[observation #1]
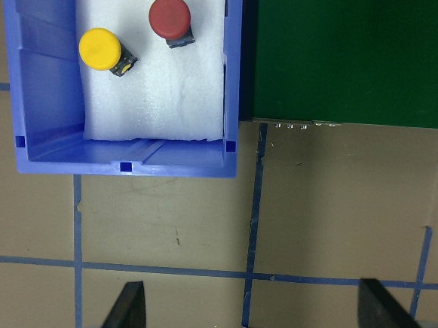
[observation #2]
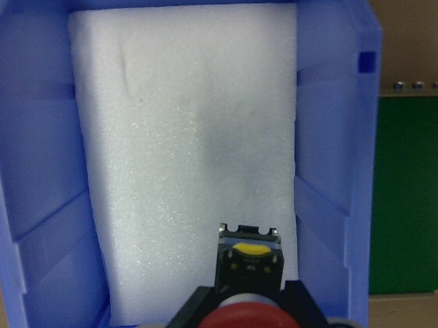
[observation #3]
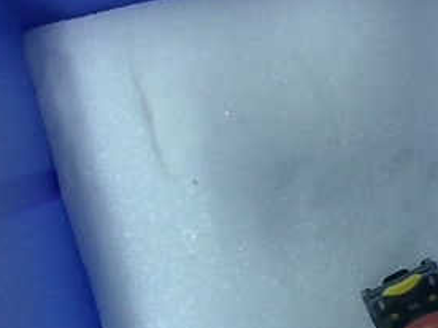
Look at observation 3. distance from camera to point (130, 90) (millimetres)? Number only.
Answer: 276
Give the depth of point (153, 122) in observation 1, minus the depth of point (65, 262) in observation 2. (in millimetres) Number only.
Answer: 168
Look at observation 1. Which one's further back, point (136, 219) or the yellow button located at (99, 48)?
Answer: point (136, 219)
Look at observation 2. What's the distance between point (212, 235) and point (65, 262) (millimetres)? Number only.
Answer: 111
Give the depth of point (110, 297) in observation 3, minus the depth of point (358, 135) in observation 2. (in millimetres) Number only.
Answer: 82
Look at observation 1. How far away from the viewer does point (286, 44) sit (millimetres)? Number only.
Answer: 361
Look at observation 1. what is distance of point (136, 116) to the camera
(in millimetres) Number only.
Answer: 413
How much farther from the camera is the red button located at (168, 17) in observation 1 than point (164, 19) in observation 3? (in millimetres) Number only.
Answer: 45
